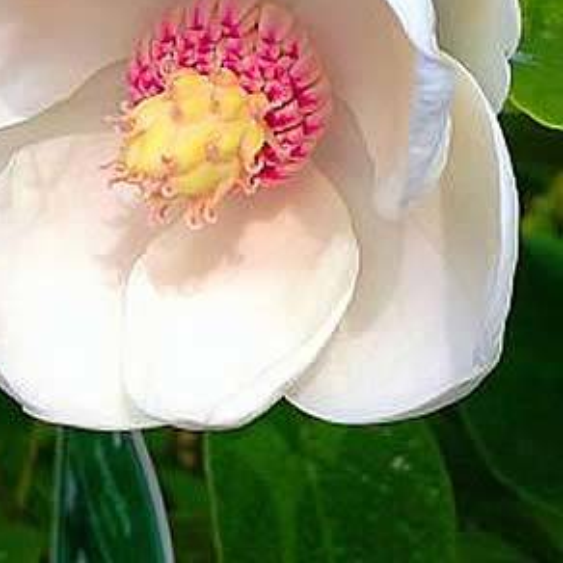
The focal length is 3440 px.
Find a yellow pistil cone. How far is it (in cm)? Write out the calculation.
Pixel: (193, 143)
Endpoints: (143, 191), (261, 93)
Apparent size = √((261 - 143)² + (191 - 93)²) = 153 px
True size ≈ 2.0 cm
Depth = focal length × true size / apparent size = 3440 × 2.0 / 153 = 45.0 cm
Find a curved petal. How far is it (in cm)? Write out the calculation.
Pixel: (423, 278)
Endpoints: (373, 421), (484, 97)
Apparent size = √((484 - 373)² + (421 - 97)²) = 342 px
True size ≈ 4.4 cm
Depth = focal length × true size / apparent size = 3440 × 4.4 / 342 = 44.3 cm
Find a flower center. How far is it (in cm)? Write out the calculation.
Pixel: (218, 105)
Endpoints: (147, 201), (290, 12)
Apparent size = √((290 - 147)² + (201 - 12)²) = 237 px
True size ≈ 3.2 cm
Depth = focal length × true size / apparent size = 3440 × 3.2 / 237 = 46.4 cm
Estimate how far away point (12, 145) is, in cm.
47.2
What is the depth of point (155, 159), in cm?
44.9
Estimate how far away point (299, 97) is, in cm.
46.6
